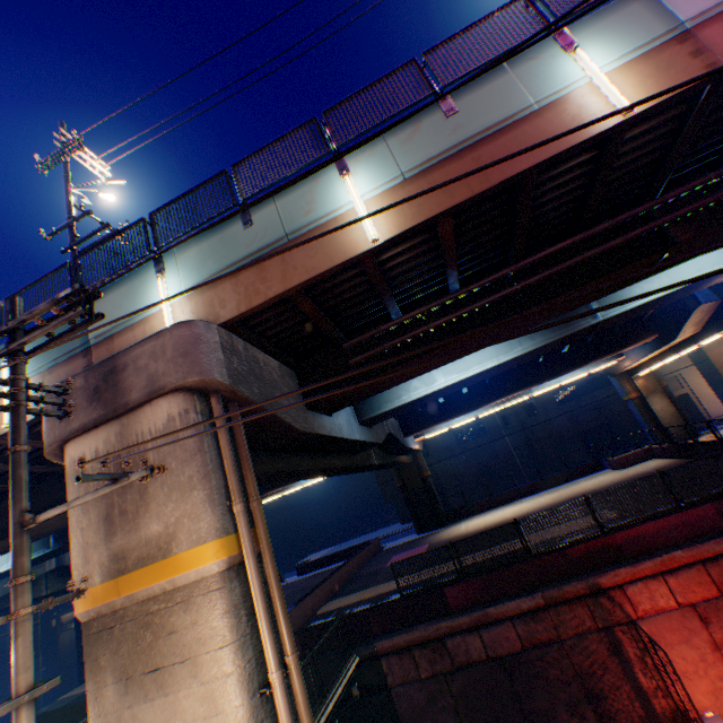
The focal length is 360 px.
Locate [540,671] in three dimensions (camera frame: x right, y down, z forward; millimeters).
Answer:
(5712, 9892, 11531)

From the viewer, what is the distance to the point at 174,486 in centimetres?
644

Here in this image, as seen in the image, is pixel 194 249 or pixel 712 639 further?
pixel 712 639

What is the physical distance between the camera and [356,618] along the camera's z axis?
13562mm

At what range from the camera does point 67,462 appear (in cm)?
736

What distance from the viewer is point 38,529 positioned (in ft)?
43.3

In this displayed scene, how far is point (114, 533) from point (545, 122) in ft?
36.5

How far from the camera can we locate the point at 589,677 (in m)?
11.2

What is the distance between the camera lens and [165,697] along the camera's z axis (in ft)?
18.5

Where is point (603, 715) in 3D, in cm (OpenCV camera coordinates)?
(728, 1065, 1087)

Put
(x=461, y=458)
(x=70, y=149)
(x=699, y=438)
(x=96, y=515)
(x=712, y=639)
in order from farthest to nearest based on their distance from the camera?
(x=461, y=458), (x=699, y=438), (x=70, y=149), (x=712, y=639), (x=96, y=515)

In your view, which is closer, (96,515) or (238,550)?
(238,550)

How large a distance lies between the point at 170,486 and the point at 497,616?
11.6 meters

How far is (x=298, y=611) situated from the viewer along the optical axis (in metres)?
18.8

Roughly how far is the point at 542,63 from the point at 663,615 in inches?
602

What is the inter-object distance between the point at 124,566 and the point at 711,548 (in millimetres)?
15573

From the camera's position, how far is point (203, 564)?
5.95 metres

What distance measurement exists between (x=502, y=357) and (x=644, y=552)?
7.81m

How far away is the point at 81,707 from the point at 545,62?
2774 cm

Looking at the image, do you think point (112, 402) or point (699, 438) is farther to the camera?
point (699, 438)

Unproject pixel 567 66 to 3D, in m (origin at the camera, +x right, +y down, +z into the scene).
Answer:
(4.04, -5.79, 7.09)

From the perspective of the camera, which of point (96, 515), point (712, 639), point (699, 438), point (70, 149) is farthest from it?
point (699, 438)

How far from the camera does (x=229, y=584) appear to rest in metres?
5.99
